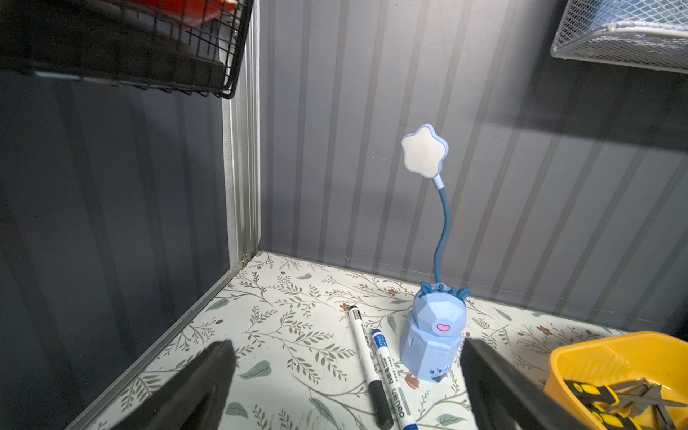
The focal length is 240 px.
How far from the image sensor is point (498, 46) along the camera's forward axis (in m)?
0.328

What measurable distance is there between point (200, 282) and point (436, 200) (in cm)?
40.3

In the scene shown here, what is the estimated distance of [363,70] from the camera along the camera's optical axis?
1.193 feet

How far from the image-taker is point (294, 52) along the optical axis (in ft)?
1.207

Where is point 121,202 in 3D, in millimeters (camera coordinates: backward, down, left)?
(-242, -12, 223)

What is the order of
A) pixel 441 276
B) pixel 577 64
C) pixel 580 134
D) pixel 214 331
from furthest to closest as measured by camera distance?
1. pixel 441 276
2. pixel 580 134
3. pixel 577 64
4. pixel 214 331

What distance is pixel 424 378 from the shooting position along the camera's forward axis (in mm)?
274

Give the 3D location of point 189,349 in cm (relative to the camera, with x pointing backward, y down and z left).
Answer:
(-27.3, 14.2, 17.4)

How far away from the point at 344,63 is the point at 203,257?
13.97 inches

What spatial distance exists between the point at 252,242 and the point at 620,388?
0.551 metres

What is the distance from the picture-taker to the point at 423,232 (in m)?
0.438

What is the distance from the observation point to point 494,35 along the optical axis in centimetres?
32.4

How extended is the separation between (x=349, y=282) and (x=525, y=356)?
26.0cm

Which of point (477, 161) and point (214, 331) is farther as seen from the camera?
point (477, 161)

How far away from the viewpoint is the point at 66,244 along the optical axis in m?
0.202

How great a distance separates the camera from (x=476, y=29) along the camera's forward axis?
326mm

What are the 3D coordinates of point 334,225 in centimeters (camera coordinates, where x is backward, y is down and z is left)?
(-46.1, 1.9, 1.9)

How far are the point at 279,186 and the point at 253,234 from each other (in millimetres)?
106

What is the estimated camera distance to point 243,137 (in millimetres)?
405

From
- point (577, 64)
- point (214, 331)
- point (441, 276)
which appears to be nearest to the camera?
point (214, 331)

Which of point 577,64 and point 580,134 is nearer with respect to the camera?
point 577,64

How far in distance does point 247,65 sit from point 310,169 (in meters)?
0.173
